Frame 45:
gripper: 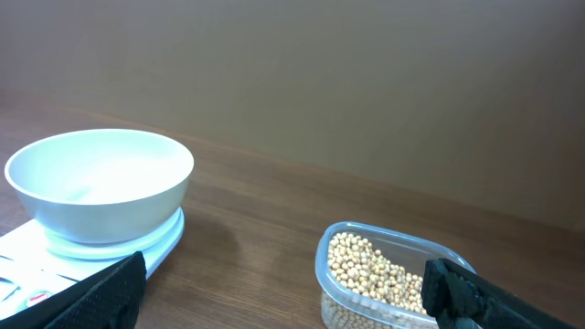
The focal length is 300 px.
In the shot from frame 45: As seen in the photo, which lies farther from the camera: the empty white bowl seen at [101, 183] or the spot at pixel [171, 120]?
The spot at pixel [171, 120]
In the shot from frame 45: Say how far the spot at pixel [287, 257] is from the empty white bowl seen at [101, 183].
24.9 centimeters
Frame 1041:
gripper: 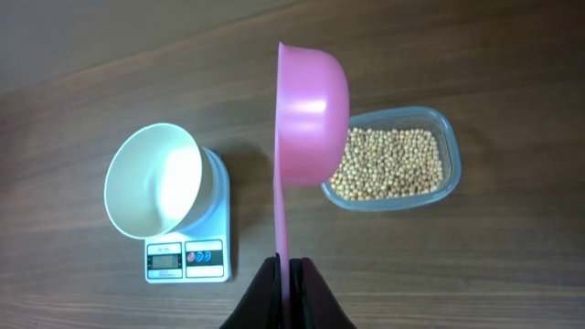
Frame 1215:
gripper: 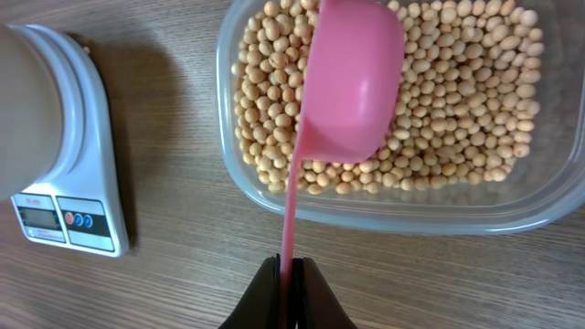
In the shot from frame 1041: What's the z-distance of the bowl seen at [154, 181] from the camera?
48.6 centimeters
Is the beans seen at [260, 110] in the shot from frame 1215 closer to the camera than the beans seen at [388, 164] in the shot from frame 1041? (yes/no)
Yes
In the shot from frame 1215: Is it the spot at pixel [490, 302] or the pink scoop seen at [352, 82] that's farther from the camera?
The spot at pixel [490, 302]
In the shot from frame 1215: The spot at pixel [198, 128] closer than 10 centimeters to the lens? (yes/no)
No
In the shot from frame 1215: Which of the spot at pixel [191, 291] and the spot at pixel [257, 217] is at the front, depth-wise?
The spot at pixel [257, 217]
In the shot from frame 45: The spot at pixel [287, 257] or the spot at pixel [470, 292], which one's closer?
The spot at pixel [470, 292]
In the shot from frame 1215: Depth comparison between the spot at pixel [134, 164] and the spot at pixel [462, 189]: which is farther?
The spot at pixel [134, 164]
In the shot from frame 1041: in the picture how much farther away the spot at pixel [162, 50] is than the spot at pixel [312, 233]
20.5 centimeters
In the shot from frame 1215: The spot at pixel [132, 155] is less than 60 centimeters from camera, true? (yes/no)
Yes
